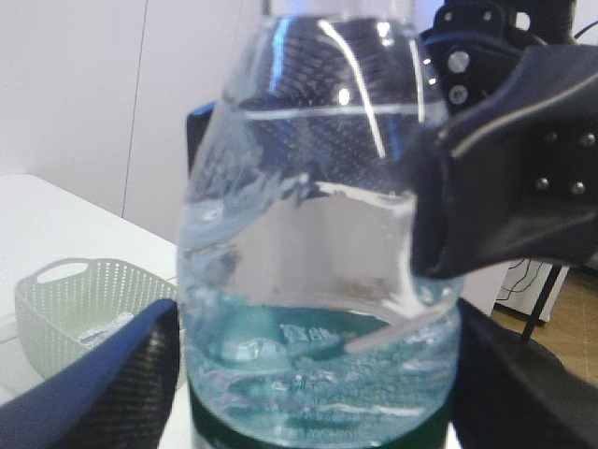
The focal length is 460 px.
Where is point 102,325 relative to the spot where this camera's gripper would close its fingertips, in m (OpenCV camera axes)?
(-0.252, 0.116, 0.466)

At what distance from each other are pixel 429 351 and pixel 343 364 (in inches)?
0.69

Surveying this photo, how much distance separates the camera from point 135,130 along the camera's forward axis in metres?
1.30

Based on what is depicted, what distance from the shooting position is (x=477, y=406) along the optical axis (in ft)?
0.31

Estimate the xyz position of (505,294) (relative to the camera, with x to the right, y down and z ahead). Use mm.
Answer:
(1155, 475, 2588)

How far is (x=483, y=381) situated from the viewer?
93 millimetres

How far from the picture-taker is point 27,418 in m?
0.07

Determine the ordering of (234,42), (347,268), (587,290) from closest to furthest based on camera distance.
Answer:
(347,268) → (234,42) → (587,290)

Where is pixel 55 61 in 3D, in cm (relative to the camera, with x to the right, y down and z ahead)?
(-56.0, -34.0, 106.7)

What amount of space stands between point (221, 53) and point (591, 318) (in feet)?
8.87

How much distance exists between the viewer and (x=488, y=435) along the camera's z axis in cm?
9.1

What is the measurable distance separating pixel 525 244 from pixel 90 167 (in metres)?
1.28

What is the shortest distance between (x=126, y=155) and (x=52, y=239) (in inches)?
20.34

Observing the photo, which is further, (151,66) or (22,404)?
(151,66)

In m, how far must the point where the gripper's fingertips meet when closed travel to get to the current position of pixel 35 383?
0.52

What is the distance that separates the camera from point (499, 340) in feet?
0.31

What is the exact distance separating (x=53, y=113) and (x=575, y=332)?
9.035 ft

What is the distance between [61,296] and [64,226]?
35.2 centimetres

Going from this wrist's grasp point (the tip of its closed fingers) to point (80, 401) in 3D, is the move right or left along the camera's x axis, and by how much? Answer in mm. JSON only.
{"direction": "left", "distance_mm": 37}

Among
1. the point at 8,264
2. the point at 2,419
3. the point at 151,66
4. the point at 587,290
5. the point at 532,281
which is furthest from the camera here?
the point at 587,290

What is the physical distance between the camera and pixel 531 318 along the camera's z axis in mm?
2253

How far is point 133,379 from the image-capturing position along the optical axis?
0.301ft

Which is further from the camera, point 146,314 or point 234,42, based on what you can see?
point 234,42

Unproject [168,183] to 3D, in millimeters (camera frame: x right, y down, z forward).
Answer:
(-417, -81, 1470)

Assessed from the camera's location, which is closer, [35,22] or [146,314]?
[146,314]

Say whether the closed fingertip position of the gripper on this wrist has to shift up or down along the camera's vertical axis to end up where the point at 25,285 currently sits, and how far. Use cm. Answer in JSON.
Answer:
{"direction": "down", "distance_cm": 5.7}

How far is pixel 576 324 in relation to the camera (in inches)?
106.62
